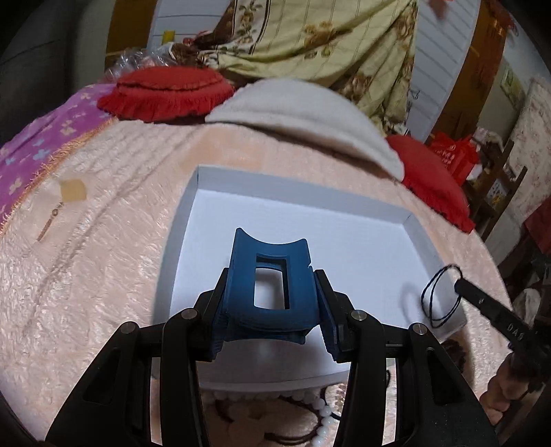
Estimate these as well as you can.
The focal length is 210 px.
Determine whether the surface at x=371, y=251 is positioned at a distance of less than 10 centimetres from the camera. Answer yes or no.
No
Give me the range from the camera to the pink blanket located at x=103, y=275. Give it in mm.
132
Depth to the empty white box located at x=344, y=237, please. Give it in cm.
25.2
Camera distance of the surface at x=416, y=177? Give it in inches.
17.7
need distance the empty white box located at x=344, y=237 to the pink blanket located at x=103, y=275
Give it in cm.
26.1
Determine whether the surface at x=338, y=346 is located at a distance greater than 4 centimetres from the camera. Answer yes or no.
Yes
